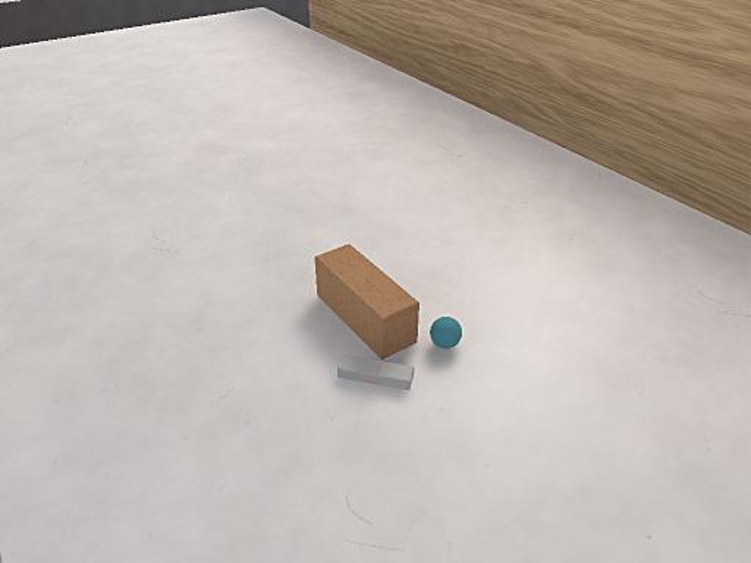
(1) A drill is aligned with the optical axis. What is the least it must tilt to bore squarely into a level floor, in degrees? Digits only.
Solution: 53
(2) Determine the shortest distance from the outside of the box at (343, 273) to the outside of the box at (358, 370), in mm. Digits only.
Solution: 10
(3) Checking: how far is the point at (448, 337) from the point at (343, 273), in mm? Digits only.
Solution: 98
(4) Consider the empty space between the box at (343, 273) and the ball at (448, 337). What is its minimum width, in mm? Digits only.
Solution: 9
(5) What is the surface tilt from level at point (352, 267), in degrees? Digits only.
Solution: 0
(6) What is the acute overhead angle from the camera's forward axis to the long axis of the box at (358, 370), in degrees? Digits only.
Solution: 76
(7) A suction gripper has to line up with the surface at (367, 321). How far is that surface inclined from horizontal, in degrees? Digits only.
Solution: 90
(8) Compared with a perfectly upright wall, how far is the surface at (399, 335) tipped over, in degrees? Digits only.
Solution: 0
